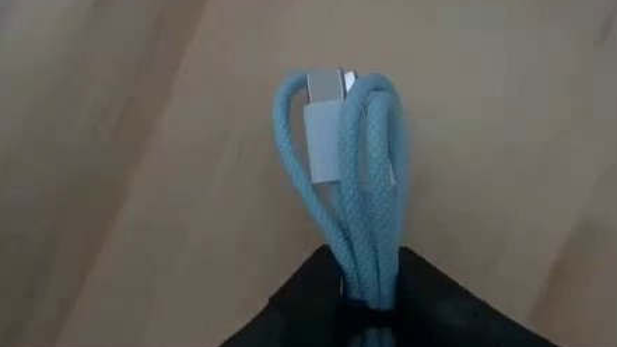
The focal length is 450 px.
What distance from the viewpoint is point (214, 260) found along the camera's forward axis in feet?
0.363

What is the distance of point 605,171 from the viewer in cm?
10.8

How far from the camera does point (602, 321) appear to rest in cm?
10.6

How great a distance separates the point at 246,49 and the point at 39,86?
0.052m

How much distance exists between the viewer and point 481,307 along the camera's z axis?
0.073 meters

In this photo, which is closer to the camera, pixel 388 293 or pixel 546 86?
pixel 388 293

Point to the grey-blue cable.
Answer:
(350, 150)

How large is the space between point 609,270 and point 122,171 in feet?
0.402

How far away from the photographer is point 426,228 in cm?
10.9

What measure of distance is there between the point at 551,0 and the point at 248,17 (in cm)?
7.5

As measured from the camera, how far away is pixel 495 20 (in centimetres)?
11.1

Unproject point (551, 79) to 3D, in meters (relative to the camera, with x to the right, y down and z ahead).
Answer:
(0.060, -0.023, 0.110)

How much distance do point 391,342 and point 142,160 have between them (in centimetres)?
7.2

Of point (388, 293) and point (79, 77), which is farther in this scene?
point (79, 77)

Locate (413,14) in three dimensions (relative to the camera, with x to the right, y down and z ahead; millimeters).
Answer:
(26, -39, 112)

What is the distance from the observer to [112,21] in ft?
0.376

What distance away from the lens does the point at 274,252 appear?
110 mm
